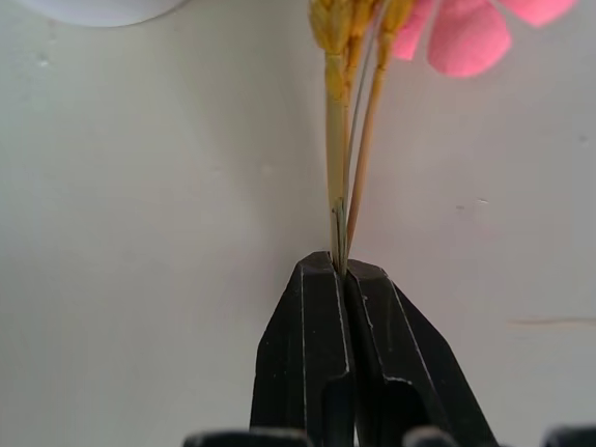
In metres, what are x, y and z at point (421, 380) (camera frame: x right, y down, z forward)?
(0.018, 0.023, 0.060)

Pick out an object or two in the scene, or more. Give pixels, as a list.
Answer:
- golden stems (338, 148)

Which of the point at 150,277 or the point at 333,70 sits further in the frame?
the point at 150,277

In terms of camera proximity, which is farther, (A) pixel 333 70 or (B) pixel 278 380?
(A) pixel 333 70

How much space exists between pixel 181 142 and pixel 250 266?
0.132 feet

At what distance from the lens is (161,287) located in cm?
11.6

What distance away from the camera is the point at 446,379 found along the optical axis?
2.40 inches

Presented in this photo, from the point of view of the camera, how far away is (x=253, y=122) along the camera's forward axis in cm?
11.6

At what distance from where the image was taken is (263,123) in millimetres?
116

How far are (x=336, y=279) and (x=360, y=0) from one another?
2.20 inches

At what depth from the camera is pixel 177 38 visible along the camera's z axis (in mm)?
118

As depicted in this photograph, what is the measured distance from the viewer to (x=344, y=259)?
85mm

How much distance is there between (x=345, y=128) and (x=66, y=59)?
0.290 feet

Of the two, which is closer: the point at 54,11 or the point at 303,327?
the point at 303,327

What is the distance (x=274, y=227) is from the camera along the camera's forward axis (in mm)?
115

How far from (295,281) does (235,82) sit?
6.7 centimetres

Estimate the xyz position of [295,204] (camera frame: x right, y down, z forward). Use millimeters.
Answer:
(-1, -5, 115)

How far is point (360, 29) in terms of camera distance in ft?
0.269
